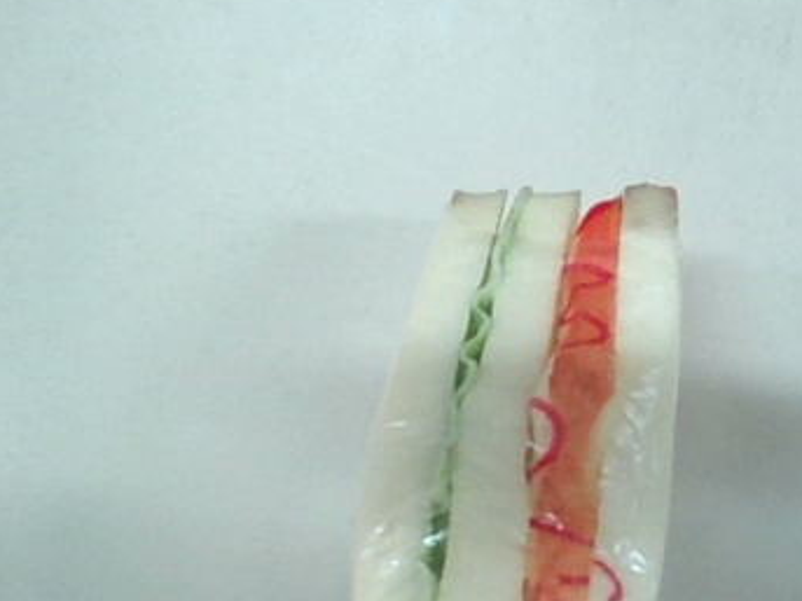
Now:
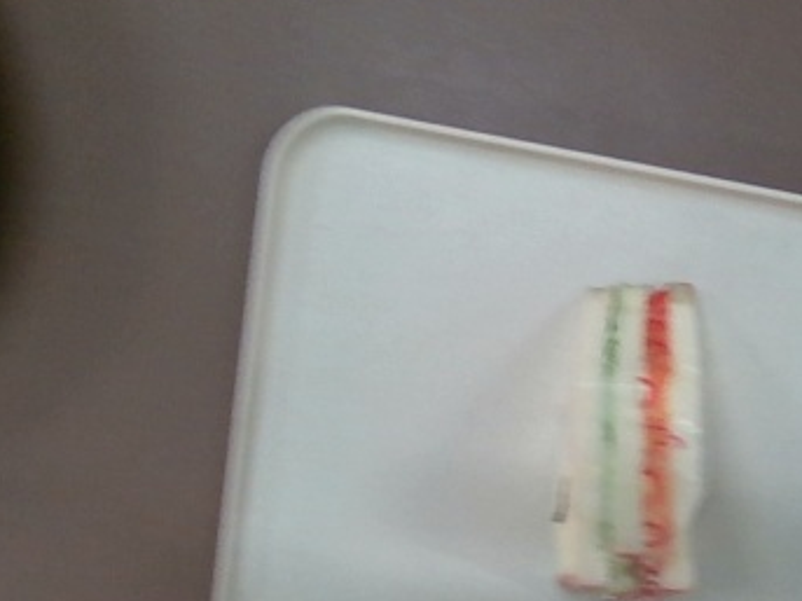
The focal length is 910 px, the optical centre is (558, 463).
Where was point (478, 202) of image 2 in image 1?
[242, 8]
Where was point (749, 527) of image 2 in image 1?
[756, 518]
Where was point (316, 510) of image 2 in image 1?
[61, 560]
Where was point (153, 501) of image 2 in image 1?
out of view
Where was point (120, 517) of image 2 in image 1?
out of view
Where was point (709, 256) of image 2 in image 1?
[654, 69]
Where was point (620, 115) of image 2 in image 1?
out of view
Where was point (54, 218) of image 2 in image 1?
out of view
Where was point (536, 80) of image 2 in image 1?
out of view
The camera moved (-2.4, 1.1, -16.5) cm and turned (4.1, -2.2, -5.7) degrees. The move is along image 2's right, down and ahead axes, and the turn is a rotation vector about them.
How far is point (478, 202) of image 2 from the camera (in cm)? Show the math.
Match in image 1: (242, 8)
Lens distortion: small
Corrected for the turn = (242, 8) rotated by (-4.1, 2.2, 5.7) degrees = (332, 65)
Shift in x = 332 - 478 = -146 px
Pixels from centre = 332 - 558 = -226 px
Depth = (focal length · move right - pixels from centre · move ahead) / shift = (910 · (-2.4) - (-226) · (-16.5)) / (-146) = (-2184 - 3729) / (-146) = -5913 / (-146) = 40.5 cm
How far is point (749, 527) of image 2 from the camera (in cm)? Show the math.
Match in image 1: (756, 518)
Lens distortion: small
Corrected for the turn = (756, 518) rotated by (-4.1, 2.2, 5.7) degrees = (785, 606)
Shift in y = 606 - 527 = 79 px
Pixels from centre = 606 - 463 = 143 px
Depth = (focal length · move down - pixels from centre · move ahead) / shift = (910 · 1.1 - 143 · (-16.5)) / 79 = (1001 - (-2359.5)) / 79 = 3360.5 / 79 = 42.5 cm
